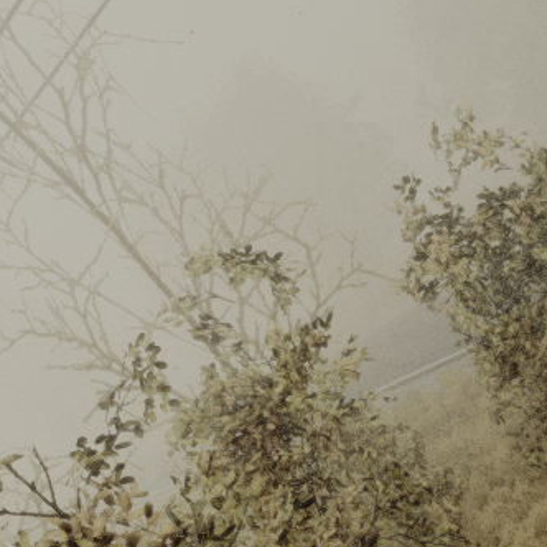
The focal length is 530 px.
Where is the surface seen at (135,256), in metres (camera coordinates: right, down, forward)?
(-2.21, -0.23, 9.45)

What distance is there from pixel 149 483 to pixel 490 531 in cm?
2117

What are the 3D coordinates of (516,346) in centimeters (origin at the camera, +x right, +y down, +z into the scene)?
(329, 100, 662)

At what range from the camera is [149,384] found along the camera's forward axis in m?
4.69

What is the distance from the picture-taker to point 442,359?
583 inches

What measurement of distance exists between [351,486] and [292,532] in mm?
1219

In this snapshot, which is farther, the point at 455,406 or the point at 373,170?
the point at 373,170

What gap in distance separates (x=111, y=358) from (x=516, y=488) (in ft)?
21.9

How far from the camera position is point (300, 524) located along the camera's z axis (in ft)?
13.0

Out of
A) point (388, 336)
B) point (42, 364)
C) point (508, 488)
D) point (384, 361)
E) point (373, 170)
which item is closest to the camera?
point (508, 488)

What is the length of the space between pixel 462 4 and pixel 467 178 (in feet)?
59.8

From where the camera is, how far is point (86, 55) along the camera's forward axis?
32.3ft

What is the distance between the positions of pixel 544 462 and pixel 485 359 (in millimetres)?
2001

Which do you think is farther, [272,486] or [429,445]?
[429,445]

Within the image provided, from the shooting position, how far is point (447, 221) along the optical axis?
7246mm

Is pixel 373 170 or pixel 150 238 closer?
pixel 373 170

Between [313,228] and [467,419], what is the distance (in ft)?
63.6

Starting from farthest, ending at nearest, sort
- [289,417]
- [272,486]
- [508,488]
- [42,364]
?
[42,364], [508,488], [289,417], [272,486]

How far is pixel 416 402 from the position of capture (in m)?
13.3

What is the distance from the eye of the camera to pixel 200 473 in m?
4.37
